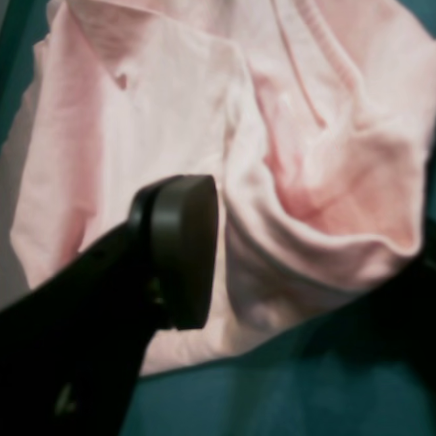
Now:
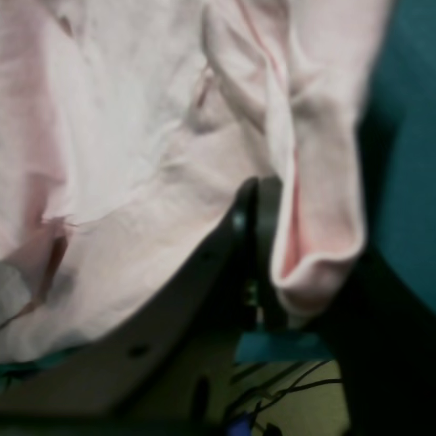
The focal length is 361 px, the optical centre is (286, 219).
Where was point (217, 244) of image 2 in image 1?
on the gripper
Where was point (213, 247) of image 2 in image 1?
on the gripper
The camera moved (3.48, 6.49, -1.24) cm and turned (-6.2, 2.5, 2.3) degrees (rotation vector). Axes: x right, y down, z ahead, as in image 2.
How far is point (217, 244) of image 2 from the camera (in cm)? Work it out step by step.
Match in image 1: it moves with the camera, so can't triangulate
Depth ≈ 8.6 cm
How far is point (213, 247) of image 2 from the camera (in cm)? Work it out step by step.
Match in image 1: it moves with the camera, so can't triangulate
Depth ≈ 8.5 cm
